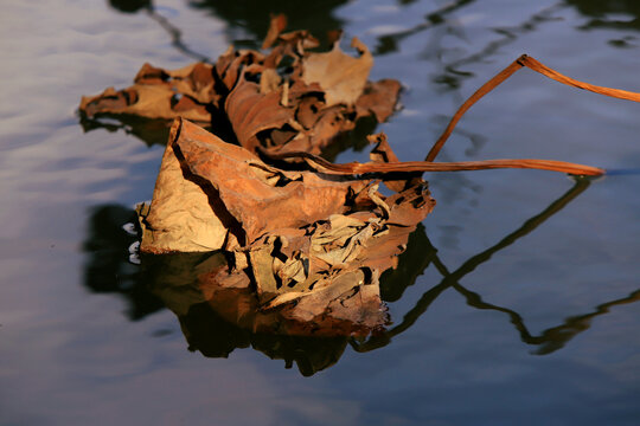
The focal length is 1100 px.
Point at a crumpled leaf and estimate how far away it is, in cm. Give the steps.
Location: (260, 94)
Opposite edges: (82, 101), (397, 89)
Span in the image = sqrt((397 - 82)^2 + (101 - 89)^2) = 315 px
Actual span ≈ 24.0 cm
Depth = focal length * actual span / span in the image = 1100 * 24.0 / 315 = 83.8 cm
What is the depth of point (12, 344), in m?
0.625
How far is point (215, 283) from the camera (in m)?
0.662
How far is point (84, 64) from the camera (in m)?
0.918
